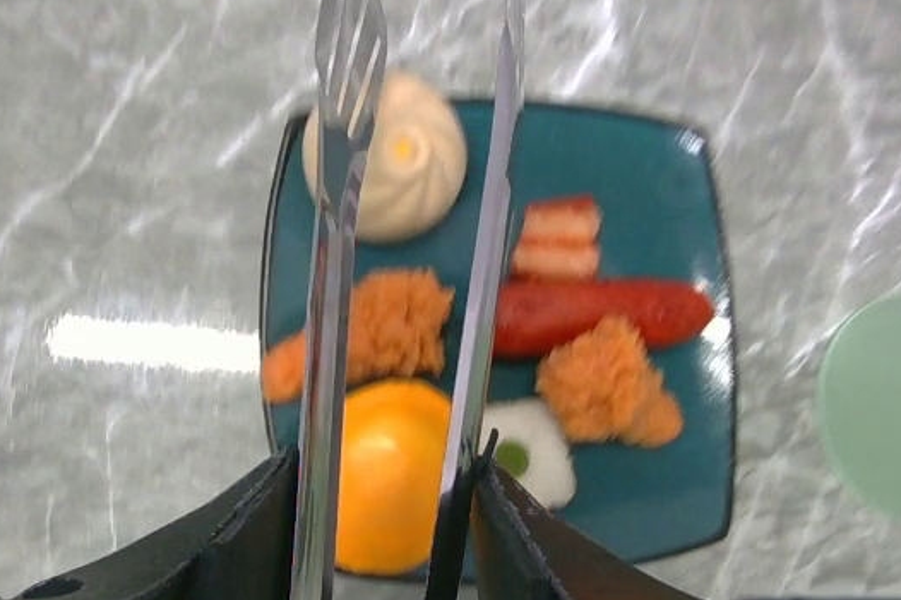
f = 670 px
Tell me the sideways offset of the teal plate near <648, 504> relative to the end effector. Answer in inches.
right by 3.9 in
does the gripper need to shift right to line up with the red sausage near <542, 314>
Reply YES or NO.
YES
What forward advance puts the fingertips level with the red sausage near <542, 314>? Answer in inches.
3.5 in
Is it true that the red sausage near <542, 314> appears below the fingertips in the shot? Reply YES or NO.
NO
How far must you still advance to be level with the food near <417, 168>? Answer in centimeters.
11.9 cm
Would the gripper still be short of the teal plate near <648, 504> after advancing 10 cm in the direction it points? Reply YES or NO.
NO
